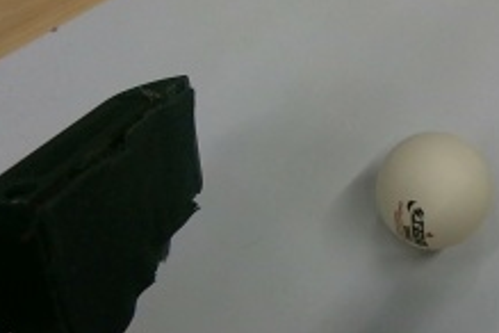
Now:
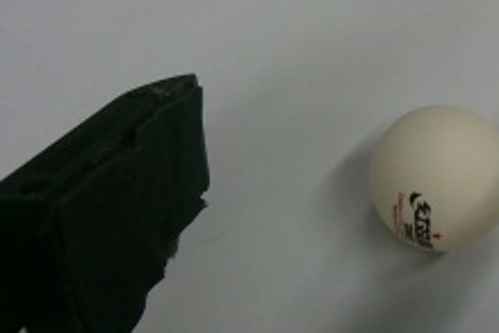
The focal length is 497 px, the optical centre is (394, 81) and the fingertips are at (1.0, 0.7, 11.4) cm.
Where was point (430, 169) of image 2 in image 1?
[423, 181]
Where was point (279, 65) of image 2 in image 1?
[295, 100]
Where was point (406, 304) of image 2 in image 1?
[403, 296]
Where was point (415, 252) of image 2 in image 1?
[413, 250]
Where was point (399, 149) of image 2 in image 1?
[398, 167]
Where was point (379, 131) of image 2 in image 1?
[383, 154]
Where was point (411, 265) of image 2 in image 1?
[409, 262]
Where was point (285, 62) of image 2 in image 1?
[301, 98]
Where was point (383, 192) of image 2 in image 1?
[387, 203]
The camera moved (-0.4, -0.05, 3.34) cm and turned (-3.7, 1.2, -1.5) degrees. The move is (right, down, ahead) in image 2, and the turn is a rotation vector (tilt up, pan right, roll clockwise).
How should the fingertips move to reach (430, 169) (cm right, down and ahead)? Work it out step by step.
Match in image 1: (423, 181)
Lens distortion: small
With the camera's turn undone = (423, 181) rotated by (3.7, -1.2, 1.5) degrees = (410, 148)
Disparity in y = 148 − 169 = -21 px
Pixels from centre = 148 − 81 = 67 px
Depth = (focal length × move down − pixels from centre × move ahead) / disparity = (497 × (-0.05) − 67 × 3.34) / (-21) = (-24.85 − 223.78) / (-21) = -248.63 / (-21) = 11.8 cm
Right of the camera = (x − centre x) × depth / focal length = (430 − 394) × 11.8 / 497 = 0.9 cm
Down from the camera = (y − centre y) × depth / focal length = (169 − 81) × 11.8 / 497 = 2.1 cm
Offset = (right, down, depth) − fingertips = (0.9, 2.1, 11.8) − (1.0, 0.7, 11.4) = (-0.1, 1.4, 0.4) cm
Between the fingers? maybe
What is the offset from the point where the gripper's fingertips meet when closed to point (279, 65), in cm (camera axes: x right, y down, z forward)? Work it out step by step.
Match in image 1: (295, 100)
Lens distortion: small
With the camera's turn undone = (295, 100) rotated by (3.7, -1.2, 1.5) degrees = (284, 65)
Disparity in x = 284 − 279 = 5 px, too small to triangulate
Depth ≈ 17.8 cm
Right of the camera = (x − centre x) × depth / focal length = (279 − 394) × 17.8 / 497 = -4.1 cm
Down from the camera = (y − centre y) × depth / focal length = (65 − 81) × 17.8 / 497 = -0.6 cm
Offset = (right, down, depth) − fingertips = (-4.1, -0.6, 17.8) − (1.0, 0.7, 11.4) = (-5.1, -1.3, 6.4) cm
Between the fingers? no
